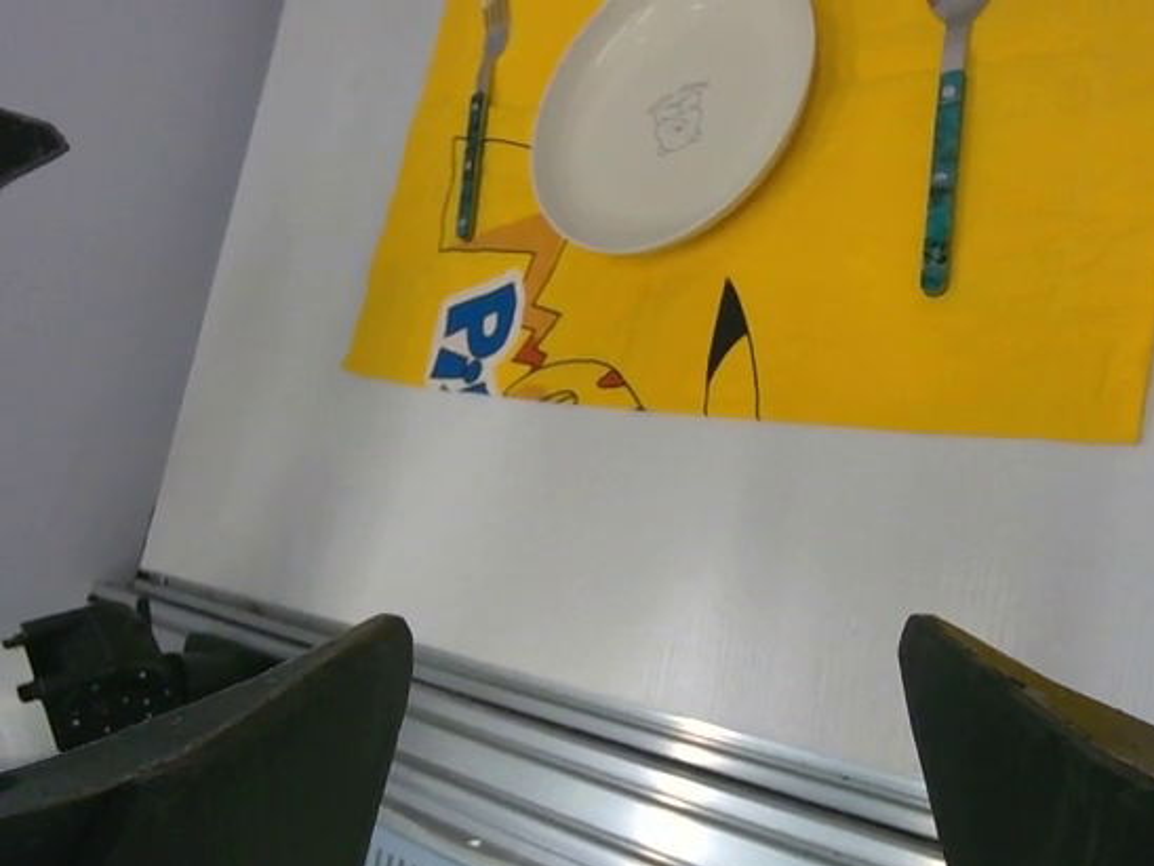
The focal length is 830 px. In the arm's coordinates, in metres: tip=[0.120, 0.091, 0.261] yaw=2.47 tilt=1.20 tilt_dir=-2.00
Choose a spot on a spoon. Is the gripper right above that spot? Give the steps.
Spoon: at (948, 127)
Going straight down, the gripper lands at: (967, 686)
Offset right in the picture ≈ 0.019 m, ignoring height (the point only appears left of the landing spot because of the viewpoint)
Offset up in the picture ≈ 0.269 m
Picture right, in the arm's axes = (cos(yaw), sin(yaw)) = (cos(2.47), sin(2.47)) = (-0.783, 0.622)
Picture up, in the arm's axes = (-sin(yaw), cos(yaw)) = (-0.622, -0.783)
Move = offset right * picture right + offset up * picture up = 0.019 * (-0.783, 0.622) + 0.269 * (-0.622, -0.783) = (-0.182, -0.199) m
Goal = tip + move = (0.120, 0.091) + (-0.182, -0.199) = (-0.062, -0.108) m
Length of the move = sqrt((-0.182)^2 + (-0.199)^2) = 0.270 m
Lined up (within 0.02 m)? 0.270 >= 0.02, so no
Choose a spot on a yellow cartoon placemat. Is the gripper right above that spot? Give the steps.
Yellow cartoon placemat: at (792, 315)
Going straight down, the gripper lands at: (967, 686)
Offset right in the picture ≈ -0.072 m
Offset up in the picture ≈ 0.196 m
Picture right, in the arm's axes = (cos(yaw), sin(yaw)) = (cos(2.47), sin(2.47)) = (-0.783, 0.622)
Picture up, in the arm's axes = (-sin(yaw), cos(yaw)) = (-0.622, -0.783)
Move = offset right * picture right + offset up * picture up = -0.072 * (-0.783, 0.622) + 0.196 * (-0.622, -0.783) = (-0.066, -0.198) m
Goal = tip + move = (0.120, 0.091) + (-0.066, -0.198) = (0.054, -0.107) m
Length of the move = sqrt((-0.066)^2 + (-0.198)^2) = 0.209 m
Lined up (within 0.02 m)? 0.209 >= 0.02, so no
